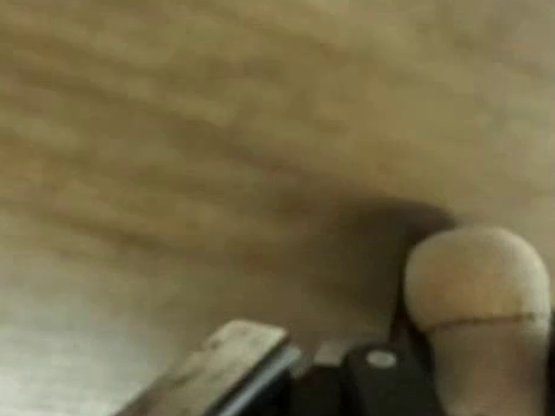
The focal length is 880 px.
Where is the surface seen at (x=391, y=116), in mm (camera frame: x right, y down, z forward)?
(20, -16, 151)

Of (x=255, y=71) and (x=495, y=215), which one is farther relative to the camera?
(x=495, y=215)

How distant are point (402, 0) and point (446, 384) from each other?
2.41 inches

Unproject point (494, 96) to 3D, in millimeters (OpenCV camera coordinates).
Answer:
(39, -20, 157)

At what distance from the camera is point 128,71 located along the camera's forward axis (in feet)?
0.43

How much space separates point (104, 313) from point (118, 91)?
0.134 feet

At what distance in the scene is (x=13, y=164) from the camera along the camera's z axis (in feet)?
0.43

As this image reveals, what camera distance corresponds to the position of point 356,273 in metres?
0.17

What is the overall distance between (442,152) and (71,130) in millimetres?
67

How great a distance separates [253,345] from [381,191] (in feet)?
0.15

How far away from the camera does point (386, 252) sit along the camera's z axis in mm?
169

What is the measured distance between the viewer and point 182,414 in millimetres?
110

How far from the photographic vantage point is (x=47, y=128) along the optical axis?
5.16 inches

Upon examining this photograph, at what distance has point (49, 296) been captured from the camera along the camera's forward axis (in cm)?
14.6

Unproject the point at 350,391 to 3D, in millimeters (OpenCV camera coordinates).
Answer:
(10, 24, 116)

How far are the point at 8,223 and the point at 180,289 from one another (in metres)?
0.03

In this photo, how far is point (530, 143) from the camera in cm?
16.6

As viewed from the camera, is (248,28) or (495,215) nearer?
(248,28)

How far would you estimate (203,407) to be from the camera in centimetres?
11.1
